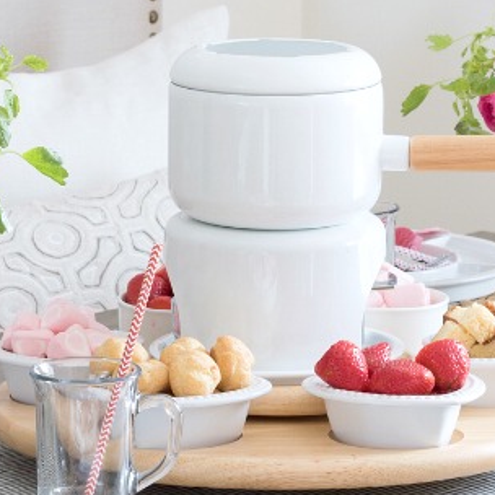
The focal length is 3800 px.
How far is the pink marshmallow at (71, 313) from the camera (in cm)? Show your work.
Edge pixels: (41, 315), (95, 315)
Physical span ~ 4.4 cm
Apparent span = 95 - 41 = 54 px
Distance = focal length * physical span / apparent span = 3800 * 4.4 / 54 = 309.6 cm
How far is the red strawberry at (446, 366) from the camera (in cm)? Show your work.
Edge pixels: (432, 341), (461, 388)
Physical span ~ 4.3 cm
Apparent span = sqrt((461 - 432)**2 + (388 - 341)**2) = 55 px
Distance = focal length * physical span / apparent span = 3800 * 4.3 / 55 = 297.1 cm
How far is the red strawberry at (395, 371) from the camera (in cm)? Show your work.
Edge pixels: (366, 382), (435, 381)
Physical span ~ 5.2 cm
Apparent span = sqrt((435 - 366)**2 + (382 - 381)**2) = 69 px
Distance = focal length * physical span / apparent span = 3800 * 5.2 / 69 = 286.4 cm
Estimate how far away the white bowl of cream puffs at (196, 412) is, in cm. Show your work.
Edge pixels: (104, 344), (266, 394)
Physical span ~ 13.0 cm
Apparent span = sqrt((266 - 104)**2 + (394 - 344)**2) = 170 px
Distance = focal length * physical span / apparent span = 3800 * 13.0 / 170 = 290.6 cm
